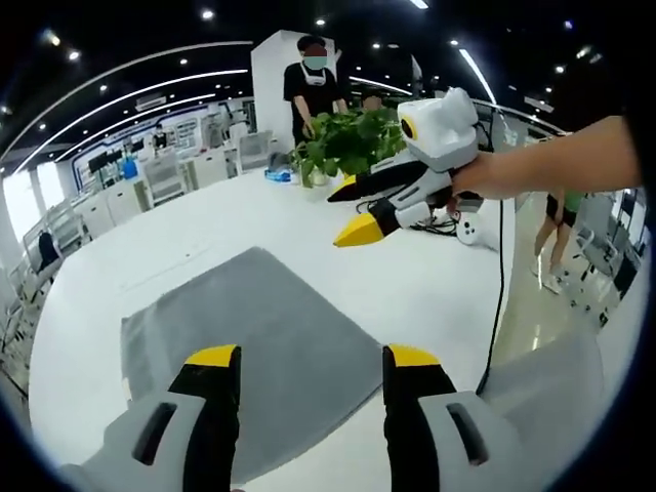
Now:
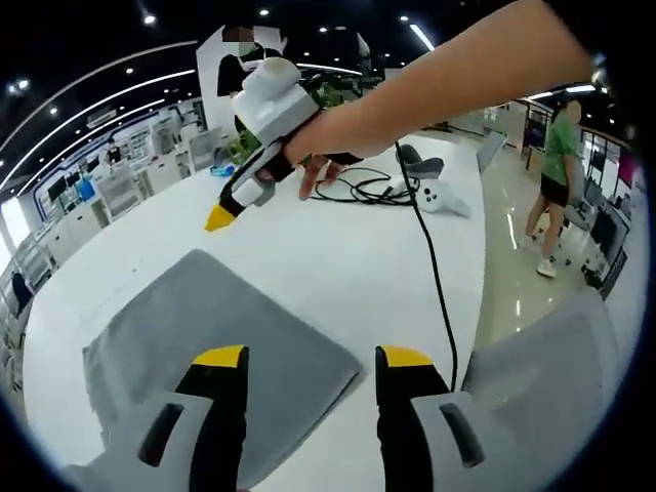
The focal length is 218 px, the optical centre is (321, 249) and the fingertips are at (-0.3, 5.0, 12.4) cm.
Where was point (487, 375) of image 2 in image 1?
[499, 387]
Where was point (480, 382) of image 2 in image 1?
[493, 392]
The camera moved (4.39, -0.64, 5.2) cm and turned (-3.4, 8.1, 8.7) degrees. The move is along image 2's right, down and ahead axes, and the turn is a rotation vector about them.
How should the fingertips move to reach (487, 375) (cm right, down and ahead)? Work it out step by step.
In image 1: (499, 387)
Lens distortion: too large to triangulate
Depth ≈ 16.2 cm
Right of the camera ≈ 19.1 cm
Down from the camera ≈ 14.5 cm
From the fingertips = (right, down, depth) − fingertips = (19.1, 14.5, 16.2) − (-0.3, 5.0, 12.4) = (19.4, 9.5, 3.8) cm
Between the fingers? no
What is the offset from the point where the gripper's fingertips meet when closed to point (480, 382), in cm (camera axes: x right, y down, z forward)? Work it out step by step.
In image 1: (493, 392)
Lens distortion: too large to triangulate
Depth ≈ 15.9 cm
Right of the camera ≈ 17.8 cm
Down from the camera ≈ 14.9 cm
From the fingertips = (right, down, depth) − fingertips = (17.8, 14.9, 15.9) − (-0.3, 5.0, 12.4) = (18.1, 9.9, 3.5) cm
Between the fingers? no
